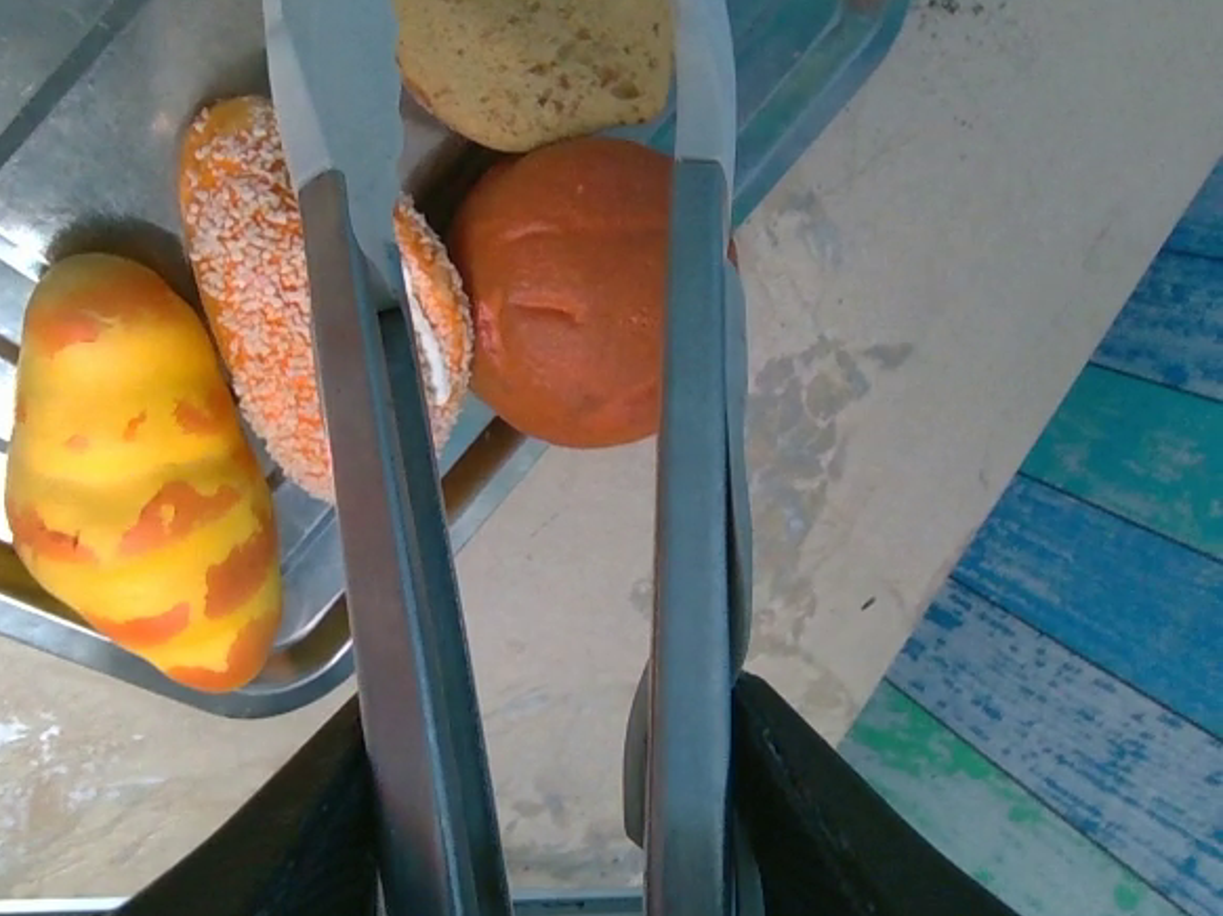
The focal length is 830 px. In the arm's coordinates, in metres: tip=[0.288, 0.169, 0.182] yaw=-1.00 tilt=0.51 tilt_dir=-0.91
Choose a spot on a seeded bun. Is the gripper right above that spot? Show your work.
Seeded bun: pixel (257, 297)
Spot straight below the gripper: (563, 719)
Error right in the picture ≈ -0.008 m
Error up in the picture ≈ 0.022 m
Picture right, in the arm's axes = (cos(yaw), sin(yaw)) = (cos(-1.00), sin(-1.00)) = (0.540, -0.841)
Picture up, in the arm's axes = (-sin(yaw), cos(yaw)) = (0.841, 0.540)
Move = error right × picture right + error up × picture up = -0.008 × (0.540, -0.841) + 0.022 × (0.841, 0.540) = (0.014, 0.019) m
Goal = tip + move = (0.288, 0.169) + (0.014, 0.019) = (0.302, 0.188) m
Length of the move = √(0.014² + 0.019²) = 0.024 m
Lined up (within 0.02 m)? 0.024 ≥ 0.02, so no
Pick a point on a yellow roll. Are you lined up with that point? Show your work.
Yellow roll: pixel (141, 475)
Spot straight below the gripper: (563, 719)
Error right in the picture ≈ -0.040 m
Error up in the picture ≈ -0.021 m (as if seen from straight overhead; perspective puts the point's pixel above the landing spot)
Picture right, in the arm's axes = (cos(yaw), sin(yaw)) = (cos(-1.00), sin(-1.00)) = (0.540, -0.841)
Picture up, in the arm's axes = (-sin(yaw), cos(yaw)) = (0.841, 0.540)
Move = error right × picture right + error up × picture up = -0.040 × (0.540, -0.841) + (-0.021) × (0.841, 0.540) = (-0.039, 0.022) m
Goal = tip + move = (0.288, 0.169) + (-0.039, 0.022) = (0.249, 0.191) m
Length of the move = √((-0.039)² + 0.022²) = 0.045 m
Lined up (within 0.02 m)? 0.045 ≥ 0.02, so no
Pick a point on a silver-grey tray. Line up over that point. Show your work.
Silver-grey tray: pixel (5, 87)
Spot straight below the gripper: (563, 719)
Error right in the picture ≈ -0.048 m
Error up in the picture ≈ 0.066 m
Picture right, in the arm's axes = (cos(yaw), sin(yaw)) = (cos(-1.00), sin(-1.00)) = (0.540, -0.841)
Picture up, in the arm's axes = (-sin(yaw), cos(yaw)) = (0.841, 0.540)
Move = error right × picture right + error up × picture up = -0.048 × (0.540, -0.841) + 0.066 × (0.841, 0.540) = (0.030, 0.076) m
Goal = tip + move = (0.288, 0.169) + (0.030, 0.076) = (0.318, 0.245) m
Length of the move = √(0.030² + 0.076²) = 0.082 m
Lined up to begin with (within 0.02 m)? 0.082 ≥ 0.02, so no
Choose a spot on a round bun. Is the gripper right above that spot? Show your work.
Round bun: pixel (572, 286)
Spot straight below the gripper: (563, 719)
Error right in the picture ≈ 0.070 m
Error up in the picture ≈ 0.015 m
Picture right, in the arm's axes = (cos(yaw), sin(yaw)) = (cos(-1.00), sin(-1.00)) = (0.540, -0.841)
Picture up, in the arm's axes = (-sin(yaw), cos(yaw)) = (0.841, 0.540)
Move = error right × picture right + error up × picture up = 0.070 × (0.540, -0.841) + 0.015 × (0.841, 0.540) = (0.050, -0.051) m
Goal = tip + move = (0.288, 0.169) + (0.050, -0.051) = (0.338, 0.118) m
Length of the move = √(0.050² + (-0.051)²) = 0.071 m
Lined up (within 0.02 m)? 0.071 ≥ 0.02, so no
